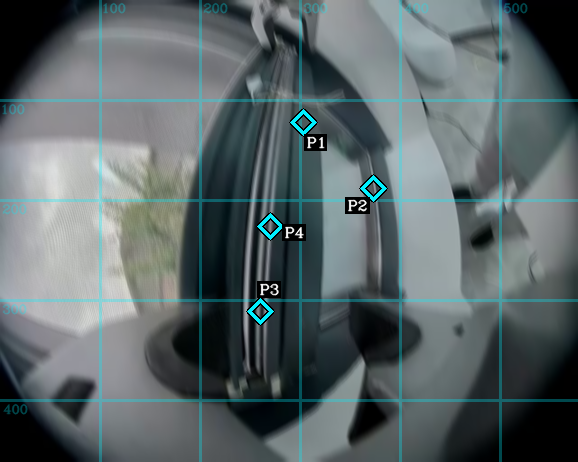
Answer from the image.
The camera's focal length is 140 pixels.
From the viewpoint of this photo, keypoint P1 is 0.19 m away.
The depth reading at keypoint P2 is 0.60 m.
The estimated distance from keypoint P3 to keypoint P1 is 0.27 m.
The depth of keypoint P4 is 0.12 m.
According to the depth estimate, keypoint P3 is 0.11 m from the camera.
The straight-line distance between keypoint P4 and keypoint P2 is 0.67 m.
